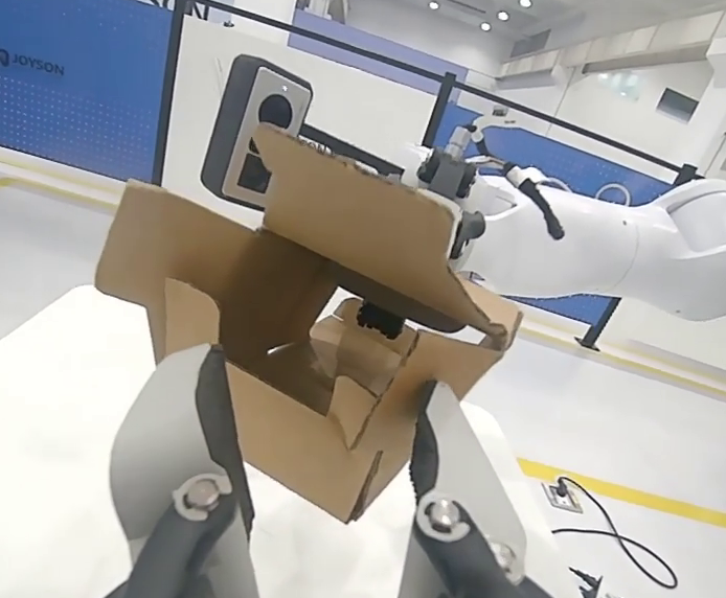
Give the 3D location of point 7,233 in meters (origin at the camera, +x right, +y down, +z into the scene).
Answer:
(-1.604, -0.309, 2.218)

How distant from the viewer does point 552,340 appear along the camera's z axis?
332.5 centimetres

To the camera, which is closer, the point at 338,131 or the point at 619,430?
the point at 619,430

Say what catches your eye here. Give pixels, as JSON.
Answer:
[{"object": "carton", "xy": [362, 247]}]

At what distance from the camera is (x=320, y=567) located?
35.1 centimetres

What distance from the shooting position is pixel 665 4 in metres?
5.263

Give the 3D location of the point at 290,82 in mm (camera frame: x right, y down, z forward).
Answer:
(-35, -103, 258)

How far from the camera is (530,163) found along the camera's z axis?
2942 millimetres

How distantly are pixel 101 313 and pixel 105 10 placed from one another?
2856 millimetres

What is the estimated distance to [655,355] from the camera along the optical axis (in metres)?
3.597

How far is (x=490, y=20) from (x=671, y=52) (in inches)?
74.76

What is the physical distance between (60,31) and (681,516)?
3742 millimetres

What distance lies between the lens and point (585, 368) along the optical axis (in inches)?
118.65

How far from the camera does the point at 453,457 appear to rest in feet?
0.320

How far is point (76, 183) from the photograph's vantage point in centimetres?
311.8

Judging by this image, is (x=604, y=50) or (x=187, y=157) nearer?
(x=187, y=157)

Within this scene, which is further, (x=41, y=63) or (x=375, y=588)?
(x=41, y=63)

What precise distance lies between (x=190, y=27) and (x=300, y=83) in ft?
9.853
